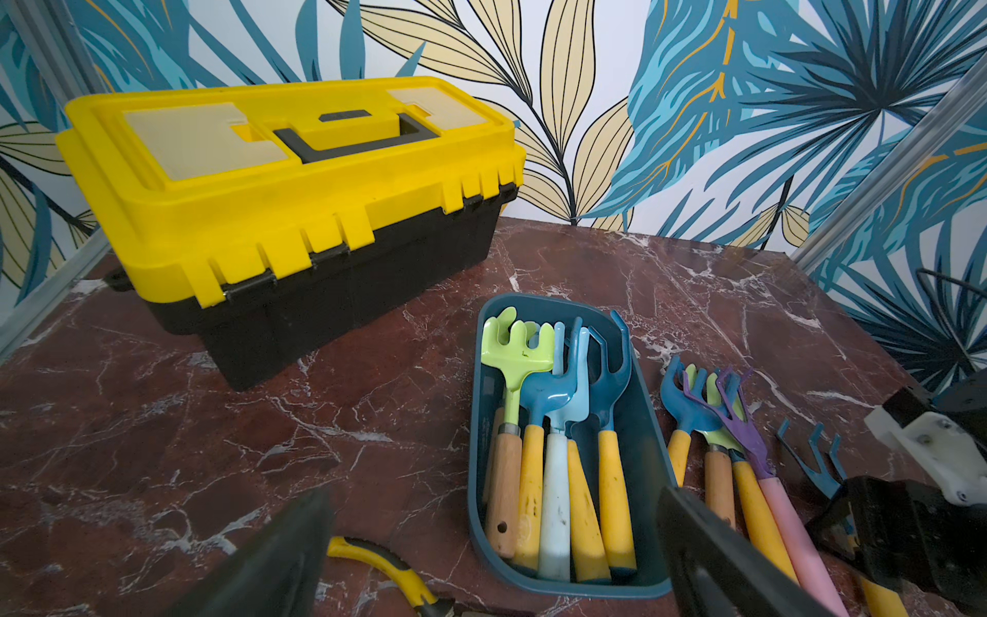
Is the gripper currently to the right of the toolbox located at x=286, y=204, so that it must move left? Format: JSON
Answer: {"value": true}
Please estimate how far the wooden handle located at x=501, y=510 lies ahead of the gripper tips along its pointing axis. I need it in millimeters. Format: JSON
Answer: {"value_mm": 98}
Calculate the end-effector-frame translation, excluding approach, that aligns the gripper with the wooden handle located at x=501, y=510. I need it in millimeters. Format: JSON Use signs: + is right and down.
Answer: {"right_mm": 6, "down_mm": 146}
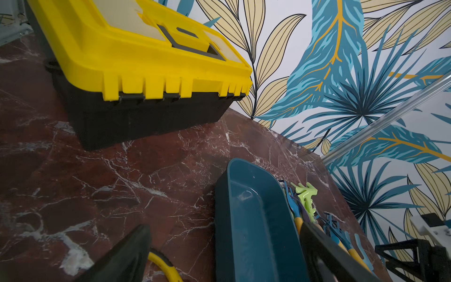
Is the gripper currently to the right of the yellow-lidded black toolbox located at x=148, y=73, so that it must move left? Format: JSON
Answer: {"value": true}
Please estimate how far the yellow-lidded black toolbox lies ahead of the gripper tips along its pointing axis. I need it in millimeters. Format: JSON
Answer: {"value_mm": 139}
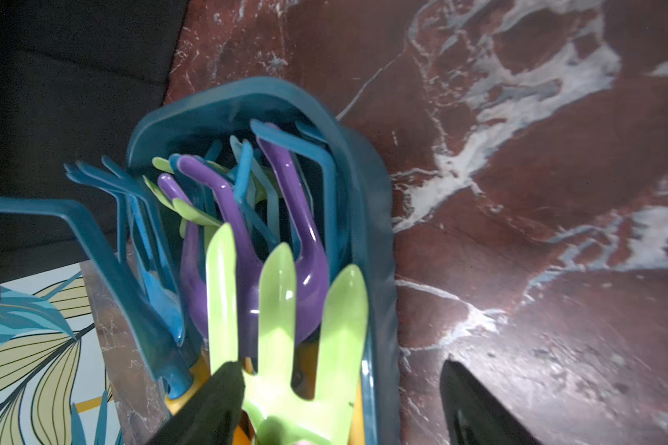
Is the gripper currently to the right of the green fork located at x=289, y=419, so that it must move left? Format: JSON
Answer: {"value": true}
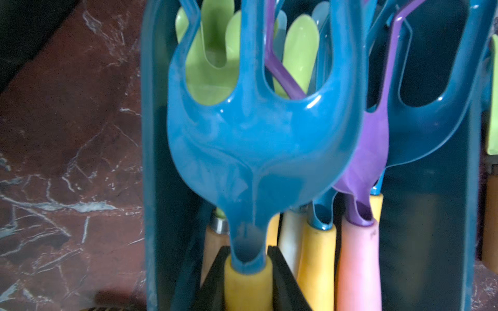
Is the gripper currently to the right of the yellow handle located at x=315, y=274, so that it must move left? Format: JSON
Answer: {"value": false}
